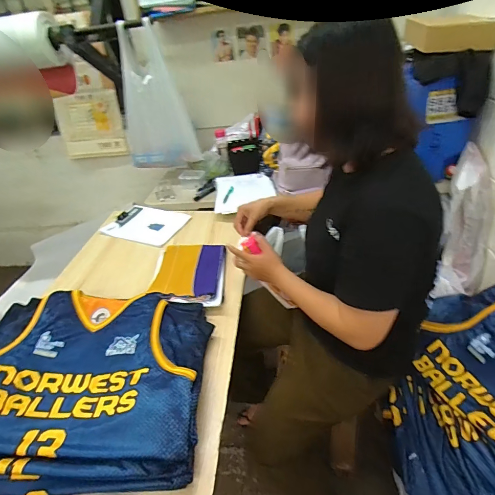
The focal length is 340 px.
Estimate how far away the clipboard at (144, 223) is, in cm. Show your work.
Edge pixels: (98, 230), (190, 217)
Physical span ~ 36.5 cm
Span in the image = sqrt((190 - 98)**2 + (230 - 217)**2) = 93 px
Distance from the camera = focal length * physical span / span in the image = 340 * 36.5 / 93 = 133.4 cm
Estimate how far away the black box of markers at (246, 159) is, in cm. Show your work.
Edge pixels: (245, 138), (245, 174)
Physical span ~ 16.7 cm
Span in the image = 174 - 138 = 36 px
Distance from the camera = focal length * physical span / span in the image = 340 * 16.7 / 36 = 157.7 cm
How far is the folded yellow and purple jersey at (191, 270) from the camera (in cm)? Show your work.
Edge pixels: (147, 291), (224, 246)
Physical span ~ 27.4 cm
Span in the image = sqrt((224 - 147)**2 + (291 - 246)**2) = 89 px
Distance from the camera = focal length * physical span / span in the image = 340 * 27.4 / 89 = 104.7 cm
